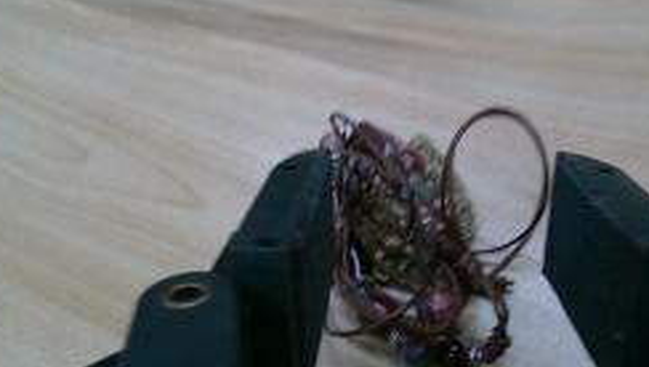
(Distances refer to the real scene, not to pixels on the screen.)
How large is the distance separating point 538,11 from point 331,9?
3.06 inches

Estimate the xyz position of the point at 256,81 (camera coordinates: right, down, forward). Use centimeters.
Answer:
(-2.3, -3.6, 20.6)

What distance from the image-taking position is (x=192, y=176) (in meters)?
0.185

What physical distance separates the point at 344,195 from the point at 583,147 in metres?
0.072

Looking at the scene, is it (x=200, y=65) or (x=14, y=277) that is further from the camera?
(x=200, y=65)

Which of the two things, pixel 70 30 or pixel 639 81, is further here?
pixel 70 30

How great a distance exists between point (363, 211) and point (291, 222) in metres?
0.068

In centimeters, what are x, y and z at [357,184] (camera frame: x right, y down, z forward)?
(0.9, 0.0, 15.2)

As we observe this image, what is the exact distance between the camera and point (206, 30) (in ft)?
0.753

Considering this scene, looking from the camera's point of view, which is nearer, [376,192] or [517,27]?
[376,192]

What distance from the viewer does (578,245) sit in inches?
3.47

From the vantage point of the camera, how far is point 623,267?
0.073 meters

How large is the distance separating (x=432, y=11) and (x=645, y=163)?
95mm

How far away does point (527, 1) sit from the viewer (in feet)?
0.668

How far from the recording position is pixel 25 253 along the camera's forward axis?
0.181 m

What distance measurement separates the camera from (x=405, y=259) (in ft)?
0.441

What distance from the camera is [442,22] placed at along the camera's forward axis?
0.205m
